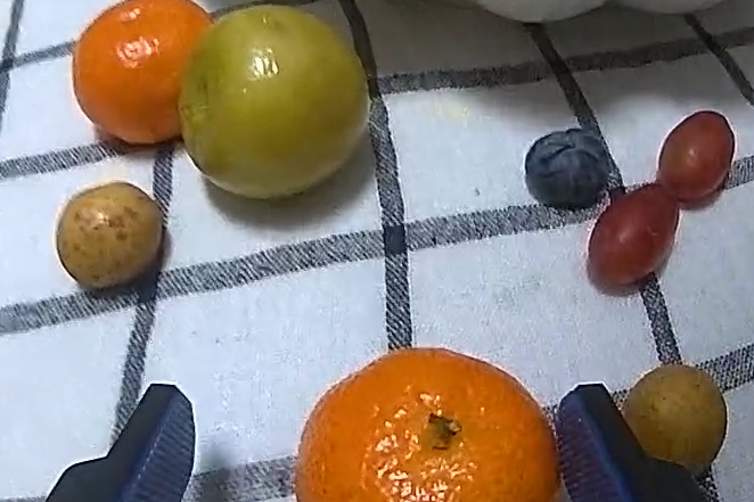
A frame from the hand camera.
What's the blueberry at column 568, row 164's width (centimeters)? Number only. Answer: 2.2
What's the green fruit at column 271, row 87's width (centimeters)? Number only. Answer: 4.6
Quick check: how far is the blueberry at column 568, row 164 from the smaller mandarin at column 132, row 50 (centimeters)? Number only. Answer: 11.8
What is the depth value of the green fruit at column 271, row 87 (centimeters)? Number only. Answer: 15.3
